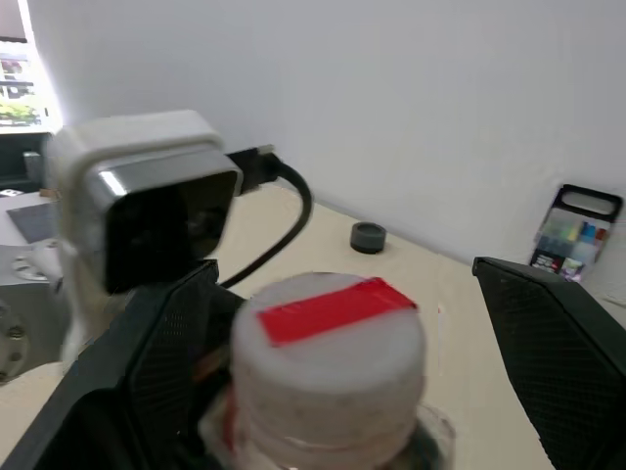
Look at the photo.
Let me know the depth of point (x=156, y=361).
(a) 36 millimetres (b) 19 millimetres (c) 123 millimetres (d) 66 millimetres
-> d
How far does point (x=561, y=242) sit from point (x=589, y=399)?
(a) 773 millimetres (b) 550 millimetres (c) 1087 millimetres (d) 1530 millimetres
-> b
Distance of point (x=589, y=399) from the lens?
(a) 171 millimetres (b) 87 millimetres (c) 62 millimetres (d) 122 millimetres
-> c
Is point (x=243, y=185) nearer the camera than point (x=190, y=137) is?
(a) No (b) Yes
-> a
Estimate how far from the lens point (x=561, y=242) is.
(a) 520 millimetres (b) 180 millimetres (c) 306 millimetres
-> a
